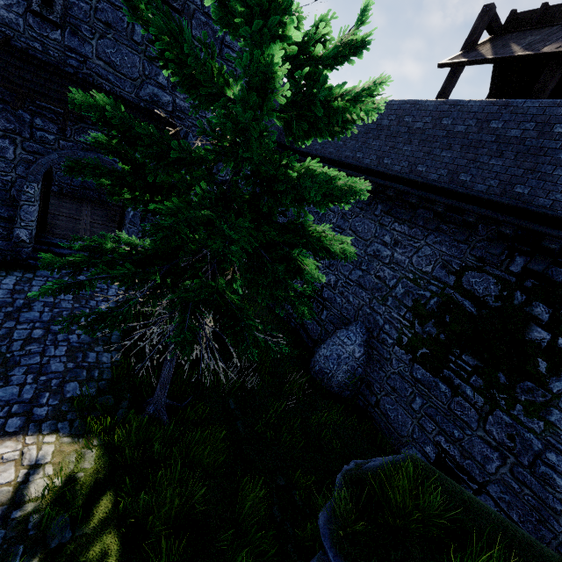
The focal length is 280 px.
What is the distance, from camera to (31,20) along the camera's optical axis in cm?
771

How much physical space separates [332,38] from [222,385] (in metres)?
8.34

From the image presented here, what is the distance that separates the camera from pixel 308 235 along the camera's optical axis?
452 cm

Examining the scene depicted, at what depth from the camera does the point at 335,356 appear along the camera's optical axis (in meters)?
10.6

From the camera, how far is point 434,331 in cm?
886

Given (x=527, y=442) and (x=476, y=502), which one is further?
(x=527, y=442)

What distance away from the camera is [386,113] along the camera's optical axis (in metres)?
10.8

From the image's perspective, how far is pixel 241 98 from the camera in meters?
2.80

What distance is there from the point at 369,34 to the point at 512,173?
6.00 meters

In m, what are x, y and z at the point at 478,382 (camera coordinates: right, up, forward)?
(5.45, -2.81, 7.77)

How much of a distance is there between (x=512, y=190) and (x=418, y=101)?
189 inches

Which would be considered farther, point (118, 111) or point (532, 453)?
point (532, 453)

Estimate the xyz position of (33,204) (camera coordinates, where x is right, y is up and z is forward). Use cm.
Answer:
(-833, 259, 947)

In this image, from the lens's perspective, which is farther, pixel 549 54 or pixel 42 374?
pixel 549 54

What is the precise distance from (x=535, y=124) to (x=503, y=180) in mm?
1434

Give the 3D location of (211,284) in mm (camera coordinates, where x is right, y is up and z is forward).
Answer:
(-1050, -46, 4227)

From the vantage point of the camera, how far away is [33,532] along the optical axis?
4102 millimetres

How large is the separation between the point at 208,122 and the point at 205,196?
945 millimetres

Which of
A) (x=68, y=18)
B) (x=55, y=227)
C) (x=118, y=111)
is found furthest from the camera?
(x=55, y=227)

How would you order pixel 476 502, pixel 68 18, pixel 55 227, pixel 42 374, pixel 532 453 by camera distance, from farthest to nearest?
pixel 55 227 > pixel 68 18 > pixel 532 453 > pixel 42 374 > pixel 476 502

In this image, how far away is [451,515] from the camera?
15.4 ft

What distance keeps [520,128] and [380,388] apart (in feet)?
28.6

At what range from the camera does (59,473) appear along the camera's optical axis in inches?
192
